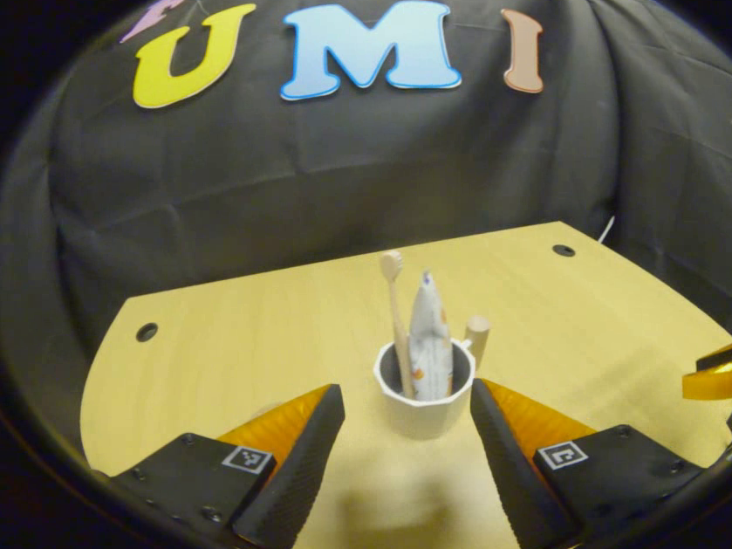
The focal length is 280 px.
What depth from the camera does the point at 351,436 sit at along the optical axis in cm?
30.7

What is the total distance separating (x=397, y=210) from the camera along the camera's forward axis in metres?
0.636

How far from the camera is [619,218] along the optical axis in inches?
27.25

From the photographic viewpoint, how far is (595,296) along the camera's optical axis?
0.436 m

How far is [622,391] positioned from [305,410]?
0.432m

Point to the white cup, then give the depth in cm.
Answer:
(424, 399), 22.5 cm

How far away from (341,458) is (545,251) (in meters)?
0.678

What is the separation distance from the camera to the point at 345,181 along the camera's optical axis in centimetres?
58.6

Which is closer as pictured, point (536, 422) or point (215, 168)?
point (536, 422)

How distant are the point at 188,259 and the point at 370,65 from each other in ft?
2.246

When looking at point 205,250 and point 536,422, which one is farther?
point 205,250

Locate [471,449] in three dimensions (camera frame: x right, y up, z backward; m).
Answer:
(0.119, -0.248, -0.263)

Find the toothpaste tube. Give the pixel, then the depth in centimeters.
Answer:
[429,338], 21.0 centimeters

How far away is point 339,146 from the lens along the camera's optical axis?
0.544m

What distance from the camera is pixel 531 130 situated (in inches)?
21.49

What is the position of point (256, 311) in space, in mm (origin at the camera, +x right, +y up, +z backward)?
(-227, -86, -540)

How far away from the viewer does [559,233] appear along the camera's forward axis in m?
0.683

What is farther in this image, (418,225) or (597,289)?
(418,225)

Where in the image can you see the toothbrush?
(393,312)

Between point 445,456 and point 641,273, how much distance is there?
69.2 centimetres
